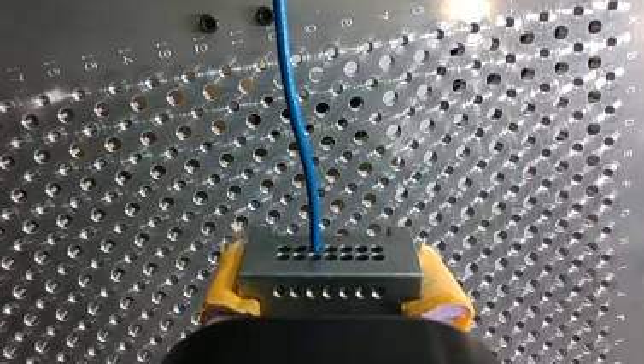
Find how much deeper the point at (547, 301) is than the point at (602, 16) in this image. By about 57 mm.
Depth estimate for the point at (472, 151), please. That's 312 mm.
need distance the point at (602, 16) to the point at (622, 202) Approximately 118 mm.
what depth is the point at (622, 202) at Around 330 mm.
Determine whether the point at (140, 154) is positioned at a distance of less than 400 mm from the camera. Yes.
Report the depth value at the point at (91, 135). It's 290 mm away.
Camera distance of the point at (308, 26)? It's about 281 mm away.
